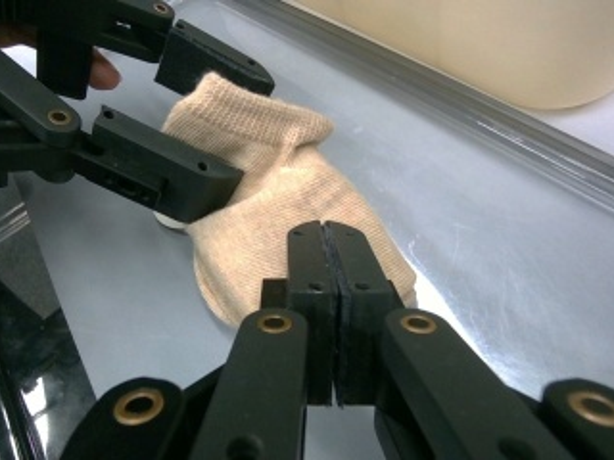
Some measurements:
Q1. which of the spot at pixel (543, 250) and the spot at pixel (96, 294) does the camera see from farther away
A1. spot at pixel (96, 294)

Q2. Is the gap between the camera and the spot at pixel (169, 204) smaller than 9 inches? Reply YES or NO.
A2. YES

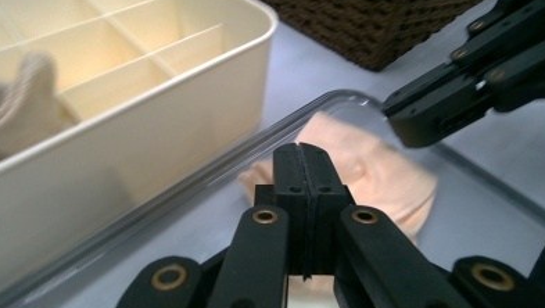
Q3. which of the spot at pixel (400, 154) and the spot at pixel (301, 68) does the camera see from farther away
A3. spot at pixel (301, 68)

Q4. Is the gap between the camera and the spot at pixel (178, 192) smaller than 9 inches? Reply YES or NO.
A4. YES

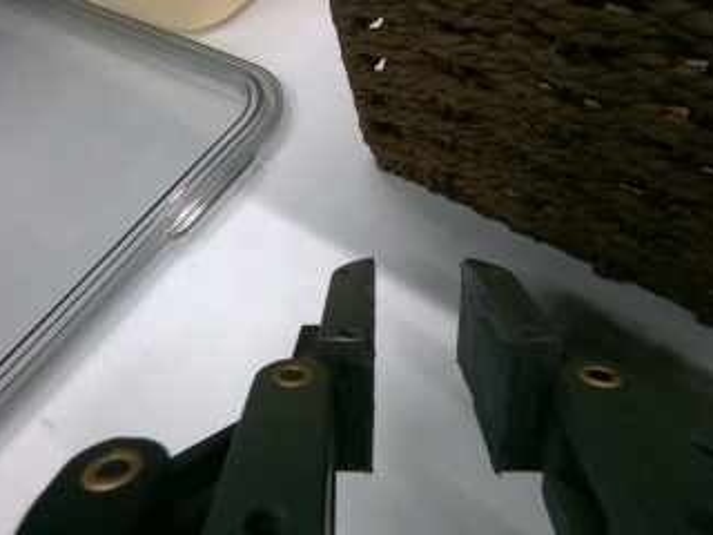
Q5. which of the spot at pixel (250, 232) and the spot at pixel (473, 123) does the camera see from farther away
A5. spot at pixel (250, 232)

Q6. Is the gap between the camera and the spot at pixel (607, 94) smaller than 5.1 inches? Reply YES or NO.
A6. YES

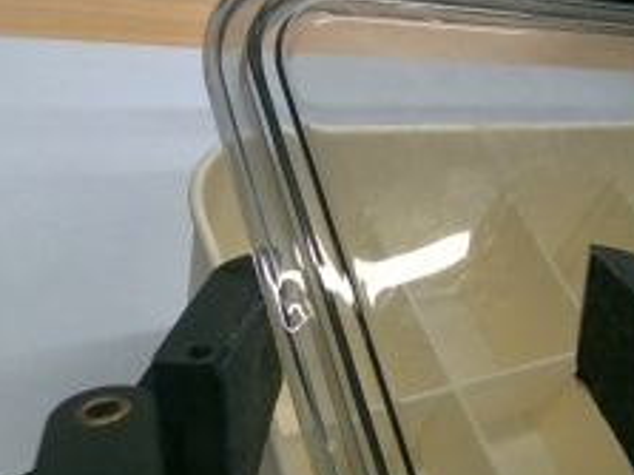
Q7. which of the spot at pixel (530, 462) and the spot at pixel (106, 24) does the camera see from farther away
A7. spot at pixel (106, 24)

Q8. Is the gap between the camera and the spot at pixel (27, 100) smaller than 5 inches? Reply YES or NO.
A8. NO

